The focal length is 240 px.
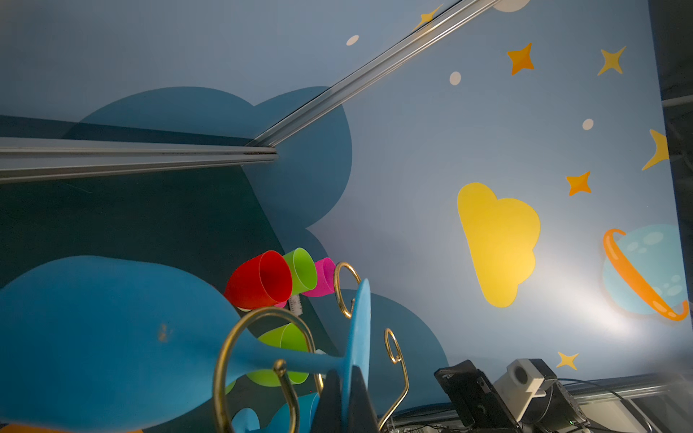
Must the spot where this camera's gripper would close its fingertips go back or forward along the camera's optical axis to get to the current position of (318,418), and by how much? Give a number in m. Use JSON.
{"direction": "back", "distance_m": 0.028}

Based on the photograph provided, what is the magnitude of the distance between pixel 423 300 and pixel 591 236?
0.448 metres

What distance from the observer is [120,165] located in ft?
1.039

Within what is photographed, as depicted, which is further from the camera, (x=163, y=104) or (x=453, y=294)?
(x=453, y=294)

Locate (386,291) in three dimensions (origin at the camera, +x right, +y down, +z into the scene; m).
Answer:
(0.143, 0.167, 0.779)

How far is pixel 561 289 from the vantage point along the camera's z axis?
672mm

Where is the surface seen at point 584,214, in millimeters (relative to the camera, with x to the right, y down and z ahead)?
(603, -51, 603)

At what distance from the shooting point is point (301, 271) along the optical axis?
0.513 meters

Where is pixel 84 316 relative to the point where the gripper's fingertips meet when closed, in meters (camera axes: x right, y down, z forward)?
(-0.106, -0.019, 0.005)

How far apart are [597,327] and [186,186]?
1104mm

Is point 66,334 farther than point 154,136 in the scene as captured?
No

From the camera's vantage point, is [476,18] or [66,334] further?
[476,18]

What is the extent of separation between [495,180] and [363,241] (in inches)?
14.88

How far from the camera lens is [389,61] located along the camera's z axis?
55.7cm

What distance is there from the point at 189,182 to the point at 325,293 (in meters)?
0.364

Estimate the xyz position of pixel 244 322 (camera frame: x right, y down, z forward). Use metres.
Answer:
(-0.046, 0.038, 0.114)

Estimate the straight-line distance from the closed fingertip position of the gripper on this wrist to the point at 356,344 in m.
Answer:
0.011

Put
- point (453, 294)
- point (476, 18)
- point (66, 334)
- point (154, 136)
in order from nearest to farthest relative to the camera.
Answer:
point (66, 334) < point (154, 136) < point (476, 18) < point (453, 294)

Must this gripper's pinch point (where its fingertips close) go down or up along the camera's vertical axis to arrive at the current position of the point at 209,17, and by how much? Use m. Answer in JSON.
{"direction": "up", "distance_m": 0.251}

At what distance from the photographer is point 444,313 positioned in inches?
30.12

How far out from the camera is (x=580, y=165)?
1.877 ft

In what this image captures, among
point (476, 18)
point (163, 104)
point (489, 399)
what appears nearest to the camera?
point (163, 104)

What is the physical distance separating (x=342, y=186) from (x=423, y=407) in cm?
81.5

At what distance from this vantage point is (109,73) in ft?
0.804

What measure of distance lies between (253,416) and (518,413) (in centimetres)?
44.0

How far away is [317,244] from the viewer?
77.4cm

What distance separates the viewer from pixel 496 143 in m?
0.589
